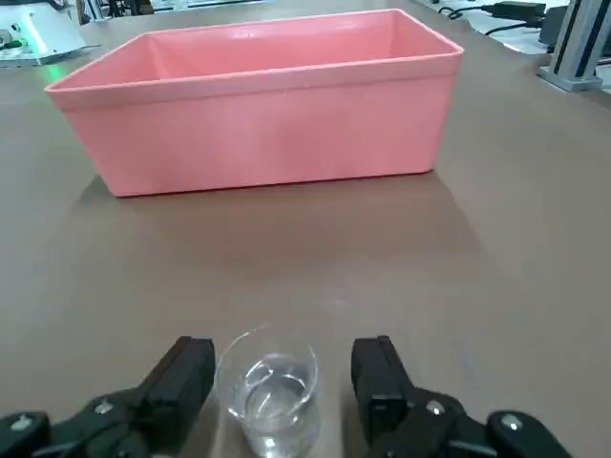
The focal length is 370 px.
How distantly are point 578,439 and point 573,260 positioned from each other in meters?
0.121

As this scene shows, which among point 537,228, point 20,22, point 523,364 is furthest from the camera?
point 20,22

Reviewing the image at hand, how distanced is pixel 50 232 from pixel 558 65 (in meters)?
0.627

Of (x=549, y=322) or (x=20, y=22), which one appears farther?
(x=20, y=22)

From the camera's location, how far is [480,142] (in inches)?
14.80

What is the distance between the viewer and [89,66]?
332mm

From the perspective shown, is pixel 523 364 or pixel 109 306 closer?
pixel 523 364

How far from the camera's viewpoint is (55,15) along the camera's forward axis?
86.1 cm

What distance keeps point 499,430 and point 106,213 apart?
334 mm

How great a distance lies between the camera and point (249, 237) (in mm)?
283

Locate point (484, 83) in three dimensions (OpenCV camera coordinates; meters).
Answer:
(0.249, -0.211, 0.518)

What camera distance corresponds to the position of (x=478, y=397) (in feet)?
0.566

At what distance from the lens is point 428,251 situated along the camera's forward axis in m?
0.255

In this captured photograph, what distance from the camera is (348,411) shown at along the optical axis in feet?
0.565

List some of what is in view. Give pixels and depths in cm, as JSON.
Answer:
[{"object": "waste liquid container", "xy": [259, 114], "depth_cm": 28.9}]

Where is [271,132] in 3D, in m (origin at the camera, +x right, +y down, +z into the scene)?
(-0.030, -0.082, 0.300)

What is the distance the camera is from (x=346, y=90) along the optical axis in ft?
0.909

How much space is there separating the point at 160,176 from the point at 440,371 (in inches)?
10.66
